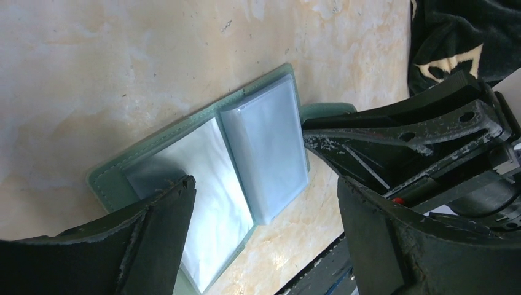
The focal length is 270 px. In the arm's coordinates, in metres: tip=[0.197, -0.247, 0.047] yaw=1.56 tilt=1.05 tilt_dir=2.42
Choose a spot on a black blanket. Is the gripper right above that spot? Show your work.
Black blanket: pixel (466, 31)
Going straight down, the gripper lands at: (224, 171)
Error right in the image: about 0.412 m
Error up in the image: about 0.157 m
Image right, in the arm's axes = (cos(yaw), sin(yaw)) = (cos(1.56), sin(1.56)) = (0.011, 1.000)
Image up, in the arm's axes = (-sin(yaw), cos(yaw)) = (-1.000, 0.011)
Move = error right * image right + error up * image up = 0.412 * (0.011, 1.000) + 0.157 * (-1.000, 0.011) = (-0.152, 0.414) m
Goal = tip + move = (0.197, -0.247) + (-0.152, 0.414) = (0.045, 0.167) m
Length of the move = sqrt((-0.152)^2 + 0.414^2) = 0.441 m
Lined up (within 0.02 m)? 0.441 >= 0.02, so no
